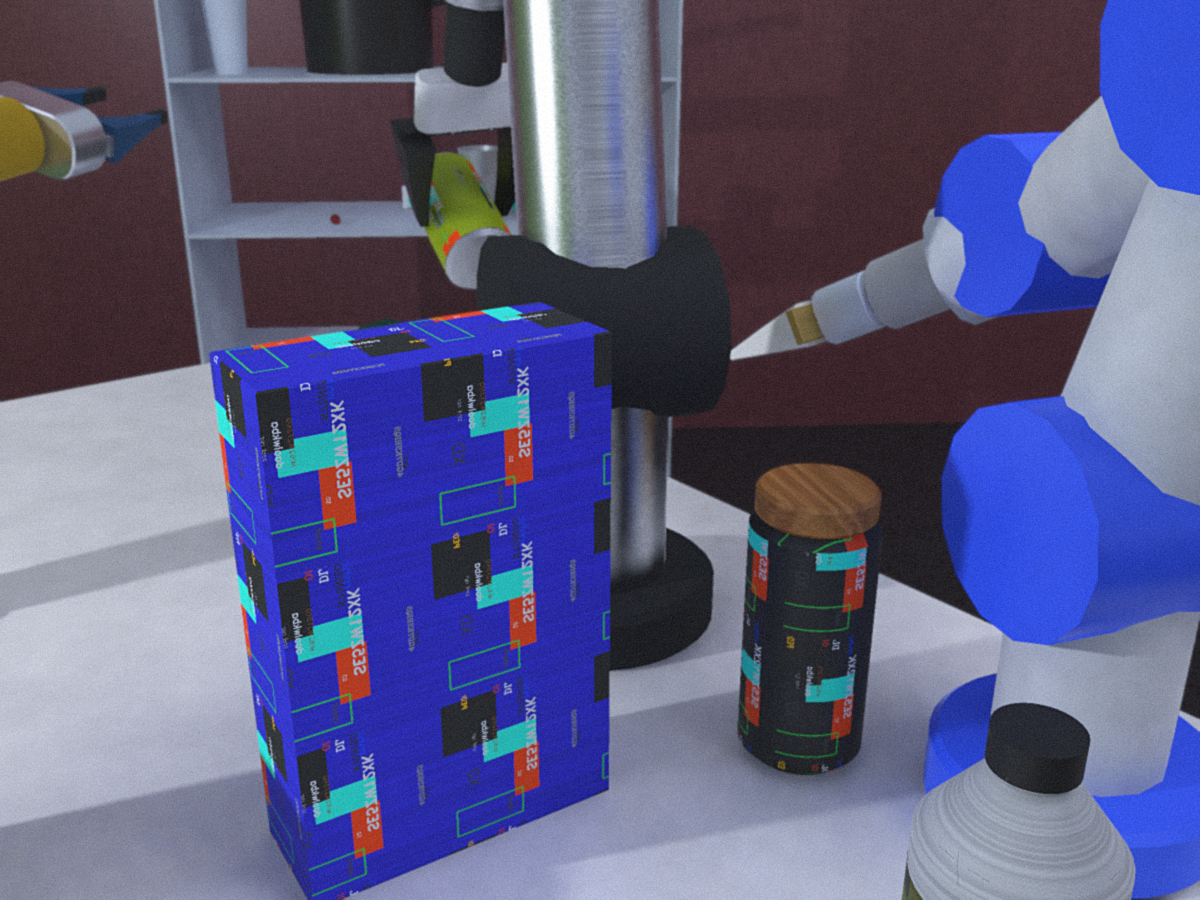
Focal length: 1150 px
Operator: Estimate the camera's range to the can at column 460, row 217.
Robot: roughly 98.6 cm
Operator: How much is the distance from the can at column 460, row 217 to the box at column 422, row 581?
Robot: roughly 58.2 cm
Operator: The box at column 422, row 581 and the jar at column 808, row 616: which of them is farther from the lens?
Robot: the jar
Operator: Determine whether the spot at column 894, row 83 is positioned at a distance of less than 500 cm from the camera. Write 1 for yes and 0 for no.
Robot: 1
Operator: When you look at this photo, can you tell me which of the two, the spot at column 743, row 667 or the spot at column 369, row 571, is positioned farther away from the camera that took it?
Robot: the spot at column 743, row 667
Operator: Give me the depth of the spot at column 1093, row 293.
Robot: roughly 65.1 cm
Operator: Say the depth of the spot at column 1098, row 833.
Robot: roughly 36.0 cm
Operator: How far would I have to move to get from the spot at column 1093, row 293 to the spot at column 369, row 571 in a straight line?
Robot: roughly 44.2 cm
